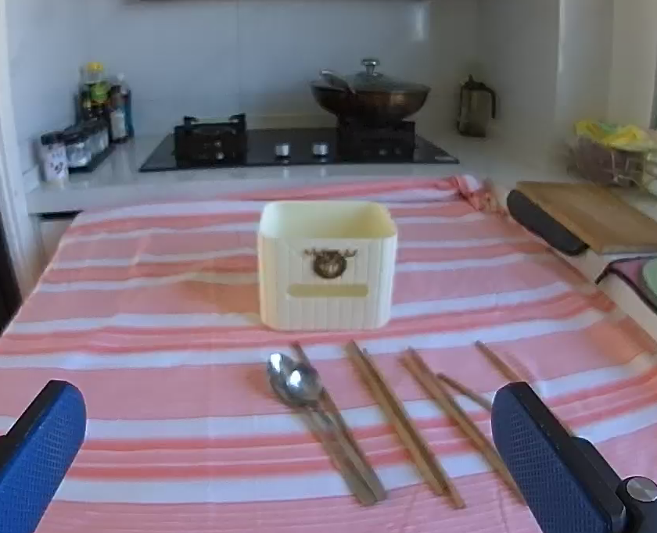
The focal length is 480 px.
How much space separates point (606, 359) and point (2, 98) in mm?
1118

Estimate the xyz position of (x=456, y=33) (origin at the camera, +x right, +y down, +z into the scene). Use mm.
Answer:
(439, -765, 1437)

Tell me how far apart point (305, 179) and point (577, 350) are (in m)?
0.634

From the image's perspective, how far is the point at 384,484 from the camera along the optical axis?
38.2cm

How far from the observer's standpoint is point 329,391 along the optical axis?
49.4 cm

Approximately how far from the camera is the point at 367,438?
0.431 meters

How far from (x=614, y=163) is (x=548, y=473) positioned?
1.120 m

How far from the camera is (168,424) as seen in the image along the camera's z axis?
1.419 feet

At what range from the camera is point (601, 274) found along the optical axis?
2.117 ft

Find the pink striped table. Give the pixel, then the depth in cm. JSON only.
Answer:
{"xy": [151, 512], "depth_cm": 33.8}

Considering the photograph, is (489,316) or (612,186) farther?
(612,186)

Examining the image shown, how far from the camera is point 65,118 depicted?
3.665 ft

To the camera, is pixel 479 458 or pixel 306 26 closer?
pixel 479 458

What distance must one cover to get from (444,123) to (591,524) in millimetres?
1629

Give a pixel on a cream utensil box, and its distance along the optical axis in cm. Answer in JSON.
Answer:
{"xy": [327, 275], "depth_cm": 55.5}

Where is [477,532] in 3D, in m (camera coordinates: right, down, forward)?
(0.122, 0.211, 0.330)

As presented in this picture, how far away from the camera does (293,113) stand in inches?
58.57

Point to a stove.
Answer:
(295, 144)

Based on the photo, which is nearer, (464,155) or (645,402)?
(645,402)

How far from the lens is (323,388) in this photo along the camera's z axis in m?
0.495
